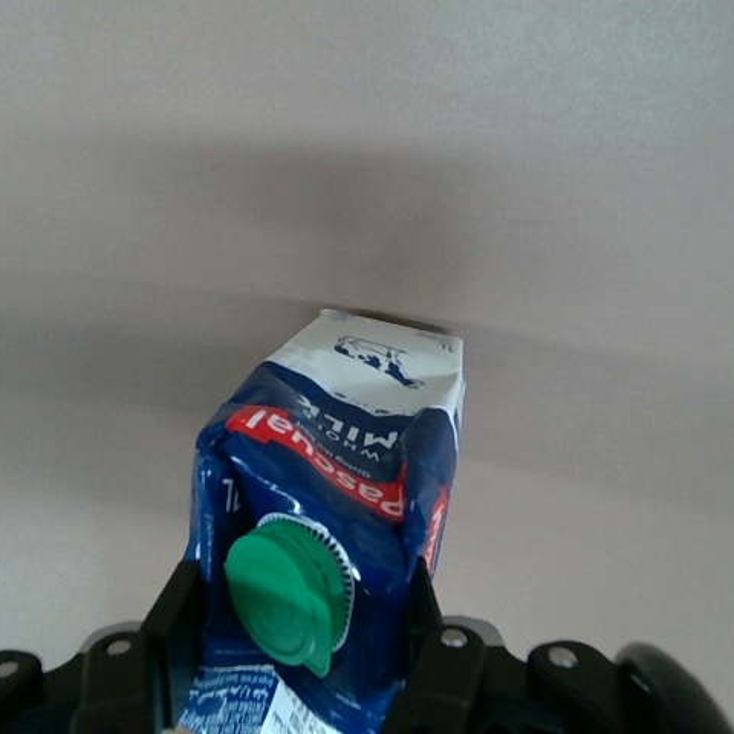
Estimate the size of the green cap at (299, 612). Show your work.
Real size ≈ 3.5 cm
Endpoints: (257, 527), (328, 670)
Size in the image = √((328 − 257)² + (670 − 527)²) = 160 px
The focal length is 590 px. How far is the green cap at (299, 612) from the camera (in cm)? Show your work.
Distance from the camera = focal length × real size ÷ size in the image = 590 × 3.5 ÷ 160 = 12.9 cm
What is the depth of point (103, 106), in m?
0.301
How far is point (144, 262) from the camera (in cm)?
33.3
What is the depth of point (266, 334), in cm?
33.9
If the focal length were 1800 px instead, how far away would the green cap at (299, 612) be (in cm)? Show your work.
Distance from the camera = focal length × real size ÷ size in the image = 1800 × 3.5 ÷ 160 = 39.4 cm
